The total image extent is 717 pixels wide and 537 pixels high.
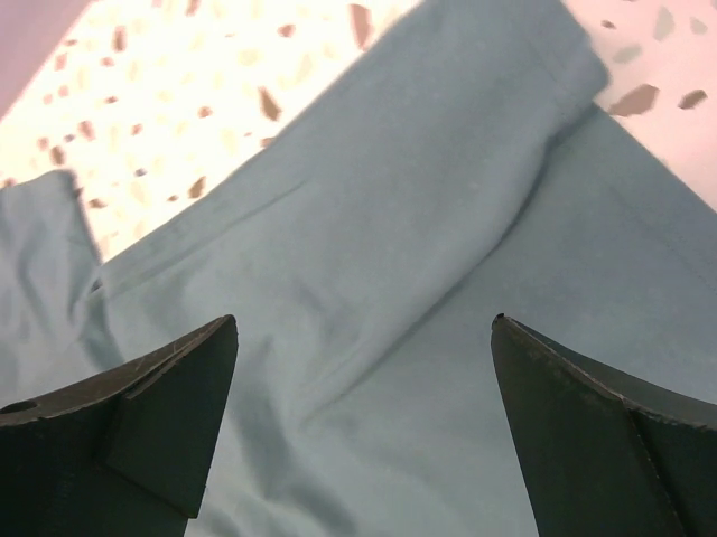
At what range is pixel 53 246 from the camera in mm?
370

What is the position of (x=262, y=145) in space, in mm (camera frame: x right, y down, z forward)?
(-67, -83, 283)

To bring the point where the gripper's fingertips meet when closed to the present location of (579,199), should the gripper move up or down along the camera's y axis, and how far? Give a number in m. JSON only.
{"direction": "up", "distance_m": 0.055}

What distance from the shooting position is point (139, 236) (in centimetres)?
33.0

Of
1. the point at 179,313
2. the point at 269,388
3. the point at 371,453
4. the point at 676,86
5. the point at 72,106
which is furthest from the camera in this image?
the point at 72,106

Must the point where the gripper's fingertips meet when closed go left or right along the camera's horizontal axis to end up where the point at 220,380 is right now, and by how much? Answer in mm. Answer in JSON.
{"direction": "left", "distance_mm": 43}

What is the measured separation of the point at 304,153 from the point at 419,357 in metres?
0.141

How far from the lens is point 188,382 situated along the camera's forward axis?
0.109 metres

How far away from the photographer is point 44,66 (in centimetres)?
36.0

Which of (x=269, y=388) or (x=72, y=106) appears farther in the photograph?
(x=72, y=106)

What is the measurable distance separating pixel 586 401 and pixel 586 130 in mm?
169

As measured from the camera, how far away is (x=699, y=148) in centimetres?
19.4

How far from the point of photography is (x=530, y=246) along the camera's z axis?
0.736 feet

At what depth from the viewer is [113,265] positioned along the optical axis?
1.125ft

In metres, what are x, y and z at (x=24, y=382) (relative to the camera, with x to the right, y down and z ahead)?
(-0.315, 0.098, 0.400)

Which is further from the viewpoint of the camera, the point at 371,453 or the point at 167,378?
the point at 371,453

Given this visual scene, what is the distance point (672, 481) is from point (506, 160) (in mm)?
188

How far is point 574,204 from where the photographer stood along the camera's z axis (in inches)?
8.48

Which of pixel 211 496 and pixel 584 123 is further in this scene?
pixel 211 496

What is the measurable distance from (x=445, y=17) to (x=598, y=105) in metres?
0.093

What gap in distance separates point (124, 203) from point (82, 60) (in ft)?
0.394

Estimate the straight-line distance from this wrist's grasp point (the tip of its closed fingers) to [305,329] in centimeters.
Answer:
13.6

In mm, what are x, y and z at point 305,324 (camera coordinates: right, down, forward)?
(-39, 31, 279)

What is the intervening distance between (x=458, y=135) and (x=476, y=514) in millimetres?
209

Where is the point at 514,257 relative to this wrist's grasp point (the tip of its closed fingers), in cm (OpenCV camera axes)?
(7.8, -2.7, 7.8)

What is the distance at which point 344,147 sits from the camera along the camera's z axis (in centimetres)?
26.1

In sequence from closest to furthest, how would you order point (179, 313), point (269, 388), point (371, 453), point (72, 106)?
point (371, 453)
point (269, 388)
point (179, 313)
point (72, 106)
